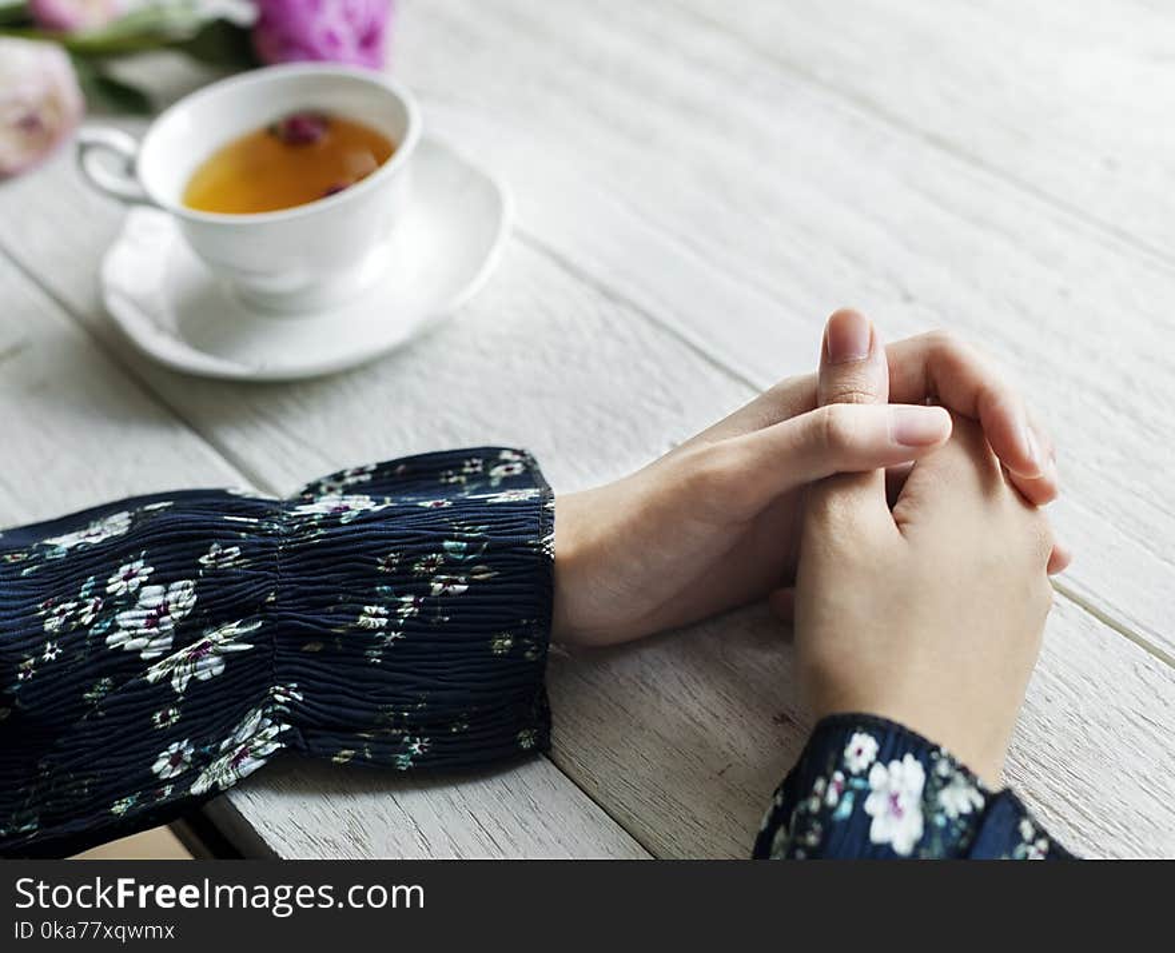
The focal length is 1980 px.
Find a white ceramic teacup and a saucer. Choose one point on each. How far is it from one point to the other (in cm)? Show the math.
White ceramic teacup: at (278, 238), depth ≈ 67.6 cm
Saucer: at (326, 335), depth ≈ 71.0 cm
Difference in the image plane ≈ 3.3 cm
Depth difference = 71.0 - 67.6 = 3.4 cm
Distance = sqrt(difference in the image plane^2 + depth difference^2) = sqrt(3.3^2 + 3.4^2) = 4.7 cm
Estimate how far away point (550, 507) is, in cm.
59.3
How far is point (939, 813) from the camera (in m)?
0.500
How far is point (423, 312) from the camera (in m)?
0.710
